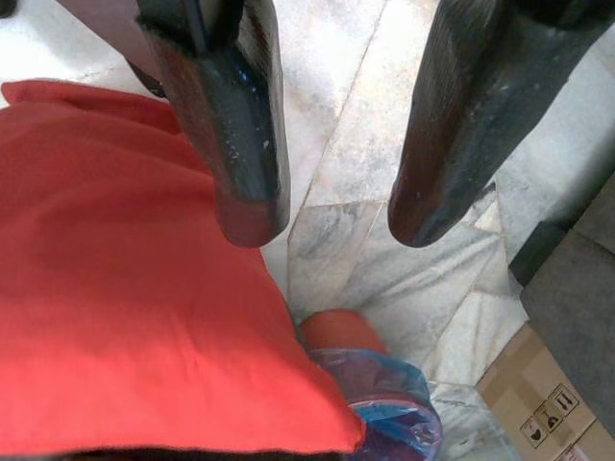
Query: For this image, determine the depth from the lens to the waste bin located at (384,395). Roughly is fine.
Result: 22 in
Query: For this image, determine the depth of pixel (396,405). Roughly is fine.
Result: 22 in
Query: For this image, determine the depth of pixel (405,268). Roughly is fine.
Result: 31 in
